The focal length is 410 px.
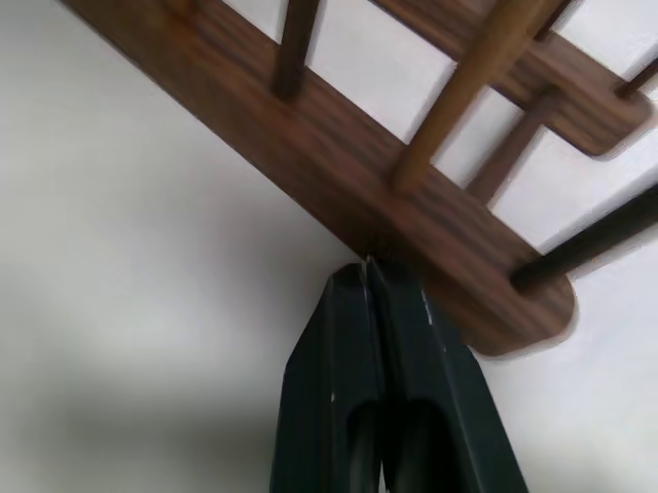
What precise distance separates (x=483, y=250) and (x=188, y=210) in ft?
0.233

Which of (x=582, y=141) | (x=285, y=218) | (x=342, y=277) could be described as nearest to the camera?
(x=342, y=277)

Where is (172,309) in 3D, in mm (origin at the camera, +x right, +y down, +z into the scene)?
(-34, 14, 92)

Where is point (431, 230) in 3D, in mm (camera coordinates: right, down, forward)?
(24, -3, 91)

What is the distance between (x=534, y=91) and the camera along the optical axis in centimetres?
16.0

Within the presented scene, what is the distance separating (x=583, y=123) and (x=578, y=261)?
0.363ft

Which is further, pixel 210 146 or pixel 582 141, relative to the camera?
pixel 582 141

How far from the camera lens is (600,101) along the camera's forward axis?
15.2 cm

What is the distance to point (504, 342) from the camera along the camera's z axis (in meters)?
0.092

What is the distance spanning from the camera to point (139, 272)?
3.68 inches

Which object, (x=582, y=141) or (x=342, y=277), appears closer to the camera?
(x=342, y=277)

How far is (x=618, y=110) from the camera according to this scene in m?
0.152

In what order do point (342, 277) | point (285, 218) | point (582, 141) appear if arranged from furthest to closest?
point (582, 141)
point (285, 218)
point (342, 277)

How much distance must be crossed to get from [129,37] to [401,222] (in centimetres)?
9.4

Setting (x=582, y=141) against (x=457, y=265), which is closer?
(x=457, y=265)

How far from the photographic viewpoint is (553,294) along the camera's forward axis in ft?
0.294

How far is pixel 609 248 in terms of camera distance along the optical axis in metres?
0.069

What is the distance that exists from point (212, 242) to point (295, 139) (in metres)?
0.032

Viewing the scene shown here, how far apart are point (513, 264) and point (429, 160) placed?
3.1 centimetres

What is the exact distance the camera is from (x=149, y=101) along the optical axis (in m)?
0.113

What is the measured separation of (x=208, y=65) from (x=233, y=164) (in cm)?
2.6

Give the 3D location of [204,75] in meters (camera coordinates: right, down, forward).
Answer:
(-0.031, -0.044, 0.104)

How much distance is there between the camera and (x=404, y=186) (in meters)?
0.090
